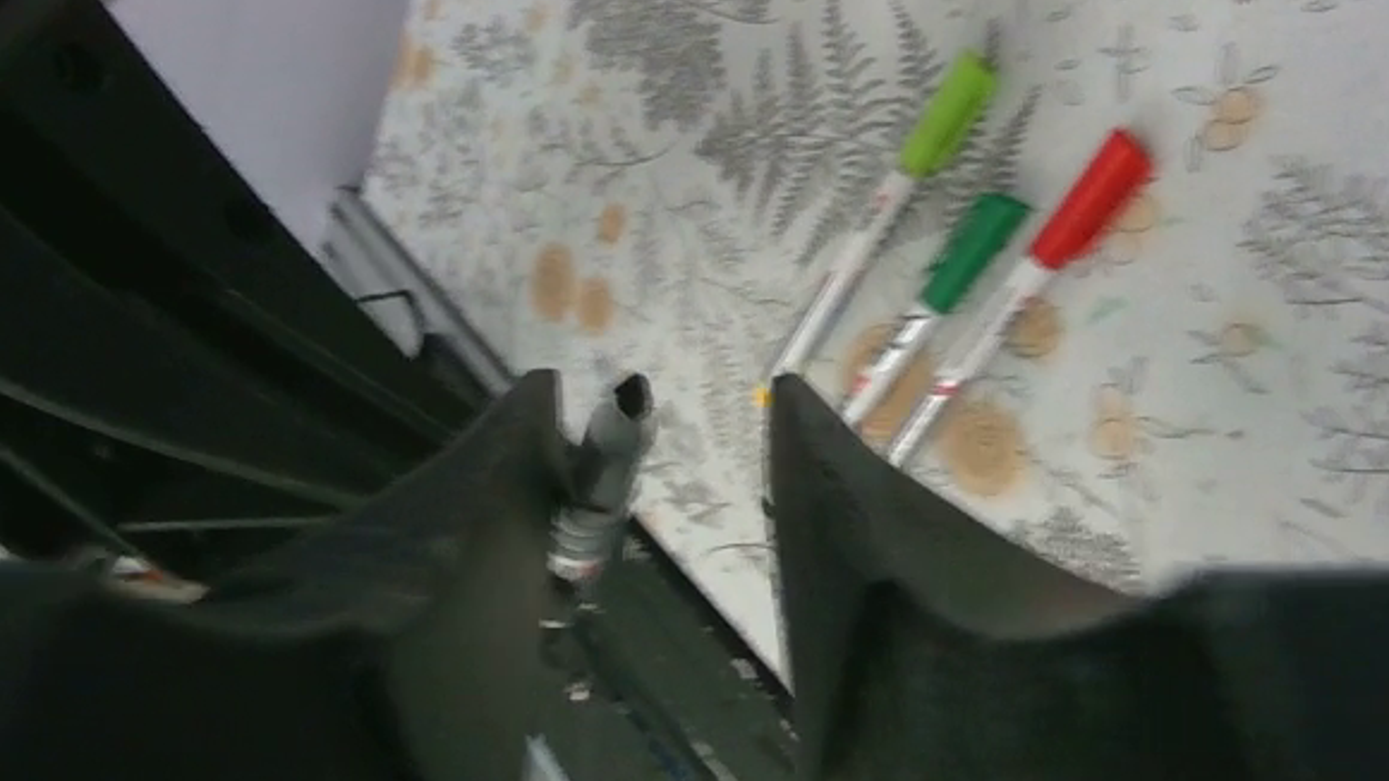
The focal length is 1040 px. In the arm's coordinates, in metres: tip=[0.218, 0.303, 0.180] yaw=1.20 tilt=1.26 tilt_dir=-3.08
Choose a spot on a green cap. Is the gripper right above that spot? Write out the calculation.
Green cap: at (968, 87)
Going straight down, the gripper lands at: (1241, 405)
Error right in the picture ≈ -0.067 m
Error up in the picture ≈ 0.097 m
Picture right, in the arm's axes = (cos(yaw), sin(yaw)) = (cos(1.20), sin(1.20)) = (0.362, 0.932)
Picture up, in the arm's axes = (-sin(yaw), cos(yaw)) = (-0.932, 0.362)
Move = error right * picture right + error up * picture up = -0.067 * (0.362, 0.932) + 0.097 * (-0.932, 0.362) = (-0.115, -0.027) m
New position = tip + move = (0.218, 0.303) + (-0.115, -0.027) = (0.103, 0.276) m
Length of the move = sqrt((-0.115)^2 + (-0.027)^2) = 0.118 m
Lined up (within 0.02 m)? 0.118 >= 0.02, so no
